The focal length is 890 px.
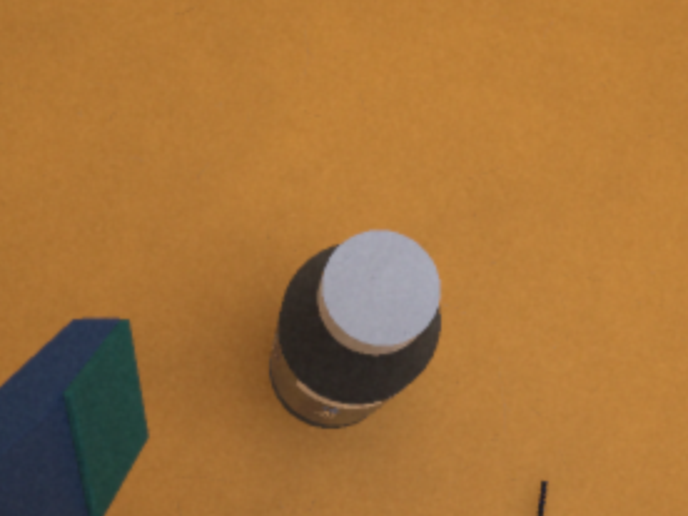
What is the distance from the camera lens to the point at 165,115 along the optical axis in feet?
1.19

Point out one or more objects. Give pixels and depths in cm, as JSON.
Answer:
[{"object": "bottle", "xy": [362, 332], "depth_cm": 22.1}]

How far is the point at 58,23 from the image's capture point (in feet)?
1.21

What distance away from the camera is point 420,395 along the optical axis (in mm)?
342

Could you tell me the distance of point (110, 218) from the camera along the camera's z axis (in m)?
0.35

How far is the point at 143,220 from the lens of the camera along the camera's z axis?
0.35 meters
